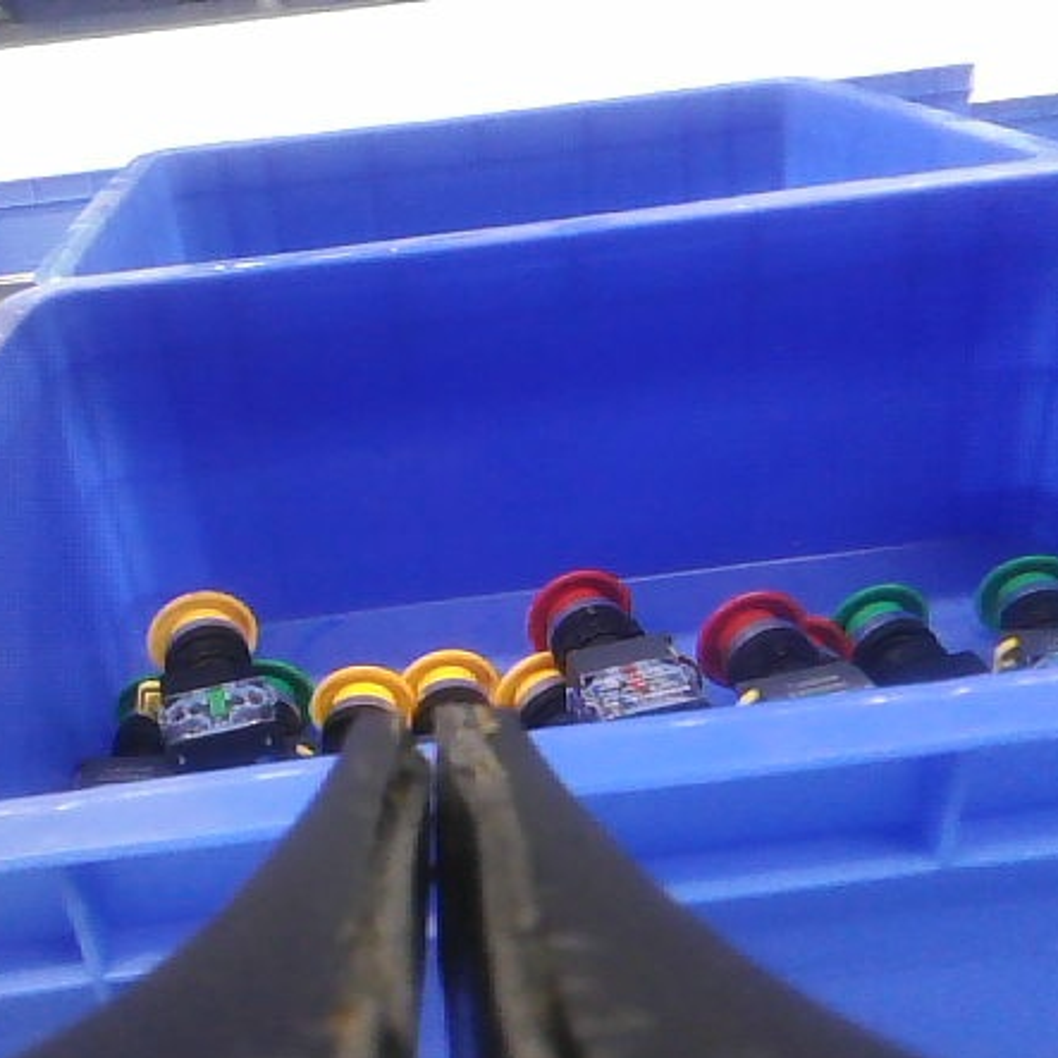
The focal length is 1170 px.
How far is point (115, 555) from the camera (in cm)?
48.2
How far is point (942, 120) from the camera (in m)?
0.570
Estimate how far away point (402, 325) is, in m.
0.456
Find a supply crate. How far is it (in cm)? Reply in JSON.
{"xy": [230, 201], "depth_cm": 74.8}
